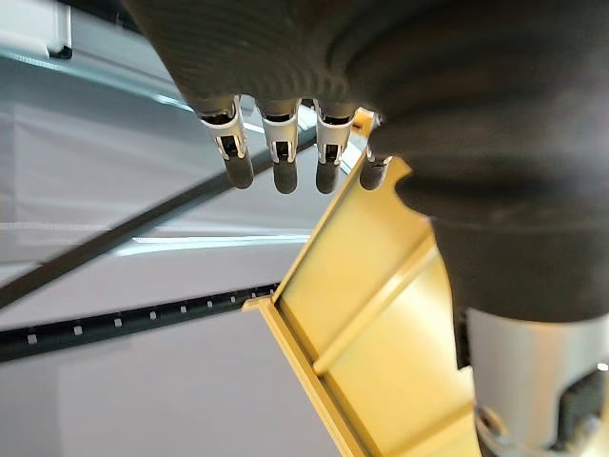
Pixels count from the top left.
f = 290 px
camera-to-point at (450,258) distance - 6.7 cm
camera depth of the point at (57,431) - 48.7 cm
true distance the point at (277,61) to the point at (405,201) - 4.5 cm
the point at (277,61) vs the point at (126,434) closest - the point at (277,61)
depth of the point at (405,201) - 6.9 cm
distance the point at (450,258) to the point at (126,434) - 68.3 cm
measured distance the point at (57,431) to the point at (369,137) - 71.1 cm
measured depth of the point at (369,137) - 7.0 cm
